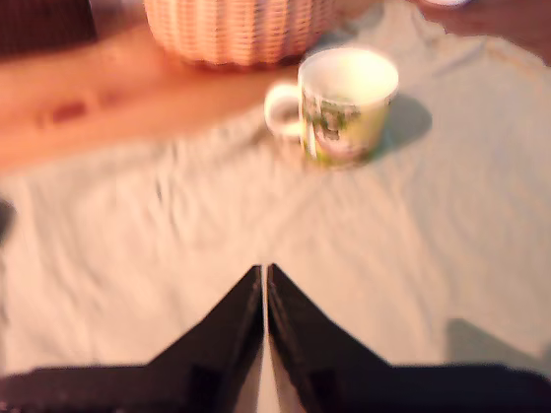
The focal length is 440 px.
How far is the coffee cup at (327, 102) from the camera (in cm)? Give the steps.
True span ≈ 10.4 cm
Endpoints: (308, 158), (348, 46)
Span in the image = √((348 − 308)² + (158 − 46)²) = 119 px
Distance from the camera = focal length × true span ÷ span in the image = 440 × 10.4 ÷ 119 = 38.5 cm
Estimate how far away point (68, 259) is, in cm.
33.6
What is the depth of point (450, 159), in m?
0.41
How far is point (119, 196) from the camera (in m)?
0.38
